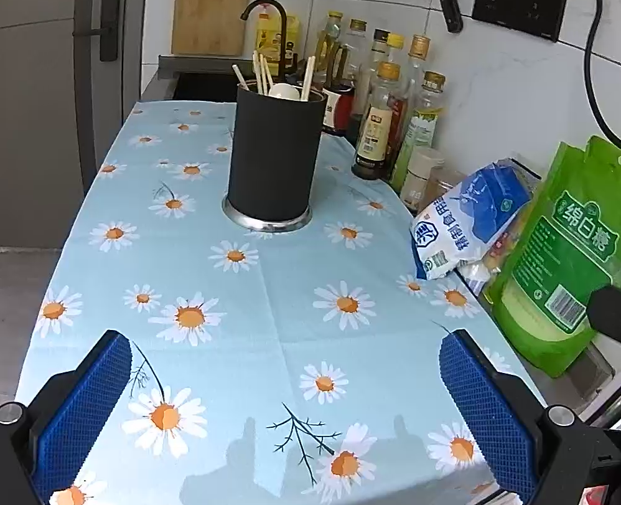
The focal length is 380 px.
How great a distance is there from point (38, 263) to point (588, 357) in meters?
1.947

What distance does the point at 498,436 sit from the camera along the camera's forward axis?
0.078 meters

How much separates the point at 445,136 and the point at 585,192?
0.305 metres

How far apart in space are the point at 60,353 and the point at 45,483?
0.266 metres

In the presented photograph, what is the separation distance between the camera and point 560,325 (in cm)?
32.3

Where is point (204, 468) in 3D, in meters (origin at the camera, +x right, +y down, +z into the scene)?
(-0.070, 0.149, 0.226)

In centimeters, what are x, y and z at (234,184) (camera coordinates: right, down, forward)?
(-9.4, -8.4, 46.4)

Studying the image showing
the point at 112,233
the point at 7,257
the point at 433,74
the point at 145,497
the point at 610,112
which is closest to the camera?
the point at 145,497

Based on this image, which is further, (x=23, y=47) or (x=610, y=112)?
(x=23, y=47)

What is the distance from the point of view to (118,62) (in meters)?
1.144

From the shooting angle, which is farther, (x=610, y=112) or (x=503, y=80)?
(x=503, y=80)

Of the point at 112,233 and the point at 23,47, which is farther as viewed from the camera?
the point at 23,47

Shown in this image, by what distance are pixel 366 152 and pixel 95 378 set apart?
1.941ft

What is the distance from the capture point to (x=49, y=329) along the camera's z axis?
0.281 meters

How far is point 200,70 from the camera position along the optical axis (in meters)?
1.160

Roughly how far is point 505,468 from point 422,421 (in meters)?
0.237

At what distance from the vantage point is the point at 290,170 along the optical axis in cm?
43.7

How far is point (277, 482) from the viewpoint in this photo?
22.8 cm

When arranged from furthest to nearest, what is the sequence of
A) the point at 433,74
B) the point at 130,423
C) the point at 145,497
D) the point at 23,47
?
the point at 23,47 > the point at 433,74 > the point at 130,423 > the point at 145,497

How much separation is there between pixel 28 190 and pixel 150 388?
5.141 ft

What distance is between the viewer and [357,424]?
27.8cm

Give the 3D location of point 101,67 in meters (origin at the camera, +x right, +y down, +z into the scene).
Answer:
(-0.762, -0.668, 1.134)

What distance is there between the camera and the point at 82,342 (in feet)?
0.928
